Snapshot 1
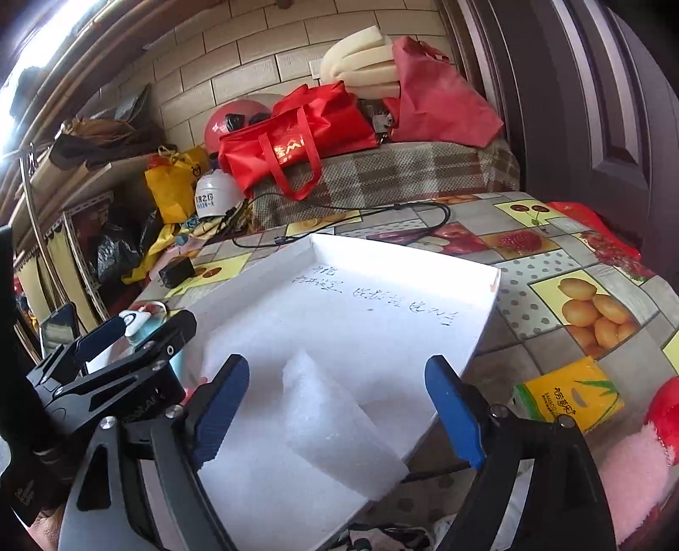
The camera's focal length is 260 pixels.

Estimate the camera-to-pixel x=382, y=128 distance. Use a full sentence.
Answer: Along the camera's viewing axis, pixel x=382, y=128 is 0.644 meters out.
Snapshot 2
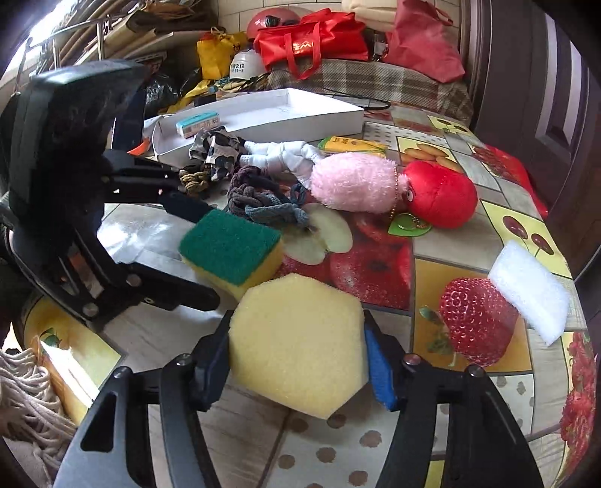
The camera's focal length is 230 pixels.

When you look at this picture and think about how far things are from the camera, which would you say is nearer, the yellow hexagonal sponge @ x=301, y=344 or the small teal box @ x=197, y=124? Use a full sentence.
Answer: Between the yellow hexagonal sponge @ x=301, y=344 and the small teal box @ x=197, y=124, the one closer to the camera is the yellow hexagonal sponge.
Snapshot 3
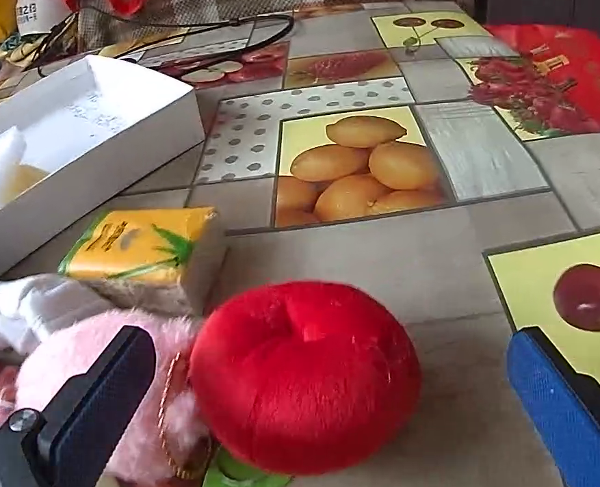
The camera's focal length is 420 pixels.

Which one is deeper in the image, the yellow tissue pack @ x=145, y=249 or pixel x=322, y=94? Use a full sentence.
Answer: Of the two, pixel x=322, y=94 and the yellow tissue pack @ x=145, y=249, the farther is pixel x=322, y=94.
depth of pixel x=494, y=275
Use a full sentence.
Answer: Relative to the camera, pixel x=494, y=275 sits at a depth of 0.163 meters.
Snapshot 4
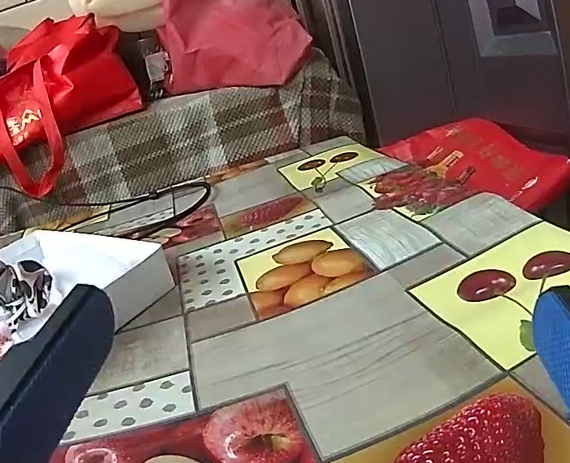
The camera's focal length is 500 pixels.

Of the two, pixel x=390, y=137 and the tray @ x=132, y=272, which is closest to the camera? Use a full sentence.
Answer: Pixel x=390, y=137 and the tray @ x=132, y=272 differ in depth, and the closer of them is the tray @ x=132, y=272.
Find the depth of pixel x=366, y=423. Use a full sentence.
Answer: Pixel x=366, y=423 has a depth from the camera of 0.228 meters.
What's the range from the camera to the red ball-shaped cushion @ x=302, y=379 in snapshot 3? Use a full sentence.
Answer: In camera coordinates, the red ball-shaped cushion @ x=302, y=379 in snapshot 3 has a depth of 0.095 meters.
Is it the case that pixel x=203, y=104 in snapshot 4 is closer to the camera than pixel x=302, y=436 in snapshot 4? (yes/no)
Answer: no
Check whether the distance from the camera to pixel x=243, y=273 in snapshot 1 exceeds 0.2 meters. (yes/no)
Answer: yes
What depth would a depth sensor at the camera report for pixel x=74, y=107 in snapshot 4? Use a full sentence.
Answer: Pixel x=74, y=107 in snapshot 4 has a depth from the camera of 0.763 meters.
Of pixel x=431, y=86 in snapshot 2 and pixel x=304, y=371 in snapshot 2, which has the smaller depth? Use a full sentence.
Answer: Between pixel x=304, y=371 in snapshot 2 and pixel x=431, y=86 in snapshot 2, the nearer to the camera turns out to be pixel x=304, y=371 in snapshot 2.
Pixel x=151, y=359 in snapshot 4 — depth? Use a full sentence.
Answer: Along the camera's viewing axis, pixel x=151, y=359 in snapshot 4 is 0.330 meters out.
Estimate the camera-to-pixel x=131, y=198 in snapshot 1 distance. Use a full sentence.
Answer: The camera sees pixel x=131, y=198 in snapshot 1 at a depth of 0.726 meters.
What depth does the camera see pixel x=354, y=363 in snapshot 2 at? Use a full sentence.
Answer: Pixel x=354, y=363 in snapshot 2 lies at roughly 0.086 meters from the camera.
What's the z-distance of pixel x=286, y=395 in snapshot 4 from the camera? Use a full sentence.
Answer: Seen from the camera, pixel x=286, y=395 in snapshot 4 lies at a depth of 0.264 meters.
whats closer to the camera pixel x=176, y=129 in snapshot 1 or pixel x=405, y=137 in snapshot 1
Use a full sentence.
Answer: Of pixel x=176, y=129 in snapshot 1 and pixel x=405, y=137 in snapshot 1, the camera is closer to pixel x=405, y=137 in snapshot 1.
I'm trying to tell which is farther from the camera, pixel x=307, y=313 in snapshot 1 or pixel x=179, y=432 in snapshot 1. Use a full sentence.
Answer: Between pixel x=307, y=313 in snapshot 1 and pixel x=179, y=432 in snapshot 1, the one lying at greater depth is pixel x=307, y=313 in snapshot 1.
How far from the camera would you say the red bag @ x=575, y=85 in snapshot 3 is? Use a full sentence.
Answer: The camera sees the red bag @ x=575, y=85 in snapshot 3 at a depth of 0.452 meters.
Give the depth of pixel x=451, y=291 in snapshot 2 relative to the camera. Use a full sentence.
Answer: Pixel x=451, y=291 in snapshot 2 is at a depth of 0.123 meters.
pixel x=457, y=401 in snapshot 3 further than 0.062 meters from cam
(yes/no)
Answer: yes
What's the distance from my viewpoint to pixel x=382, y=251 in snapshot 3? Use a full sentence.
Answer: The estimated depth of pixel x=382, y=251 in snapshot 3 from the camera is 0.187 meters.
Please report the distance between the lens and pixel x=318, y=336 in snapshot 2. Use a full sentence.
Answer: Relative to the camera, pixel x=318, y=336 in snapshot 2 sits at a depth of 0.093 meters.
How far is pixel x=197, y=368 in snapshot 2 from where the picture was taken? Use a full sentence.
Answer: The camera is separated from pixel x=197, y=368 in snapshot 2 by 0.069 meters.
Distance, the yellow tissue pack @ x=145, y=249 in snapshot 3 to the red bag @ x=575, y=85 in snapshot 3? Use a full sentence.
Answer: The yellow tissue pack @ x=145, y=249 in snapshot 3 and the red bag @ x=575, y=85 in snapshot 3 are 0.563 meters apart.
